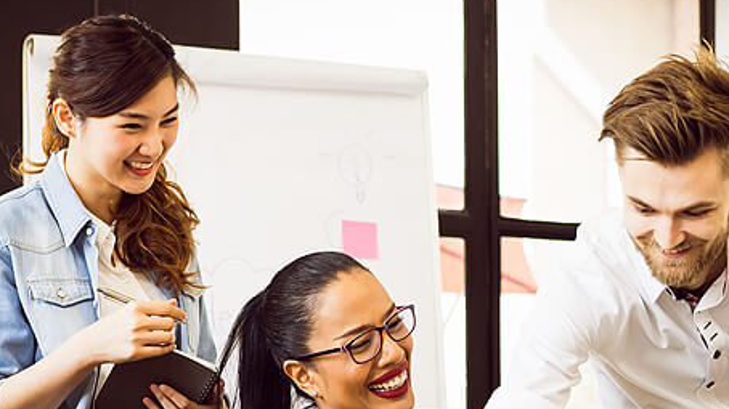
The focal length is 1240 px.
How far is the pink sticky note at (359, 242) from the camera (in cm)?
282.2
